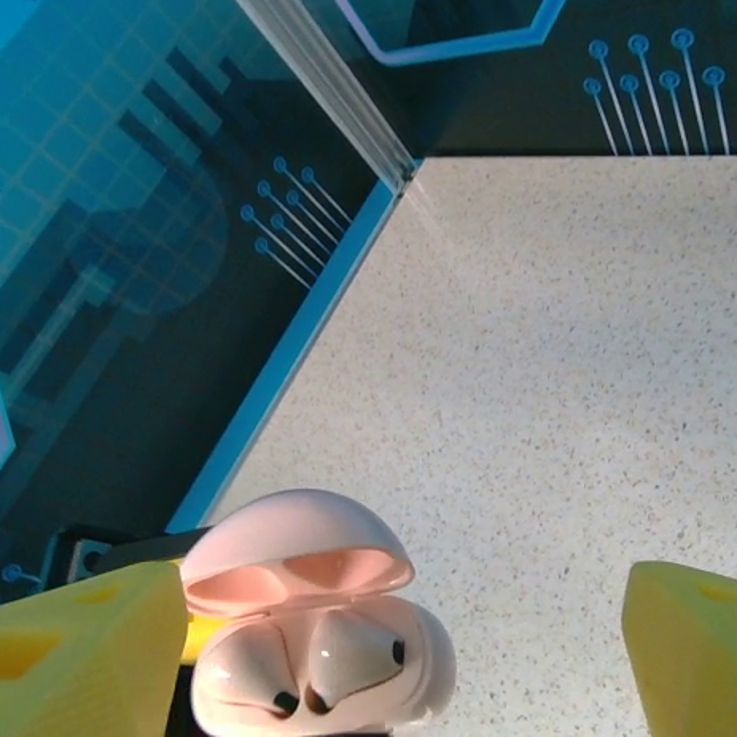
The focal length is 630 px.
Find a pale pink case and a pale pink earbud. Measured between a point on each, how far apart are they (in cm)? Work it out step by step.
Pale pink case: pixel (301, 554), depth ≈ 10.5 cm
Pale pink earbud: pixel (354, 653), depth ≈ 10.4 cm
Offset in the image plane ≈ 1.9 cm
Depth offset = 10.5 - 10.4 = 0.1 cm
Straight-line distance = √(offset in the image plane² + depth offset²) = √(1.9² + 0.1²) = 1.9 cm
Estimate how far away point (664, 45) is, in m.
0.515
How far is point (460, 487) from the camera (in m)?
0.551
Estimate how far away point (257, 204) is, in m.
0.750
